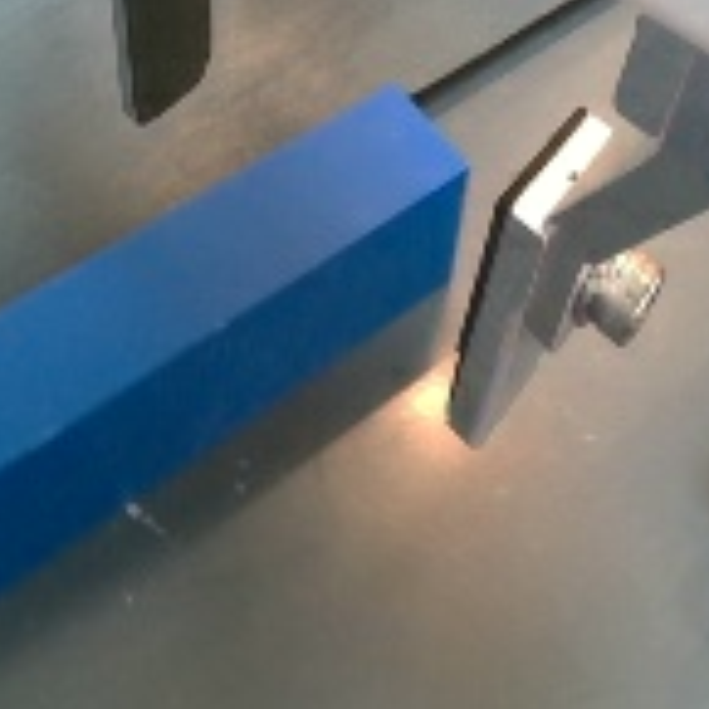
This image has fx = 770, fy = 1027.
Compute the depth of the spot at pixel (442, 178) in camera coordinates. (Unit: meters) 0.228 meters.
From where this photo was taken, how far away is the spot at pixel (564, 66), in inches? 12.5 inches.
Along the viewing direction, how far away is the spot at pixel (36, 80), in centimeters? 22.8 centimeters.
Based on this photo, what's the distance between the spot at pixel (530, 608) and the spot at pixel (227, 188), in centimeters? 12.0 centimeters.
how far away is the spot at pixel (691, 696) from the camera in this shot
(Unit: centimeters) 19.7 centimeters.
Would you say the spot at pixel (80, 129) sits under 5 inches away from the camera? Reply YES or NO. NO.
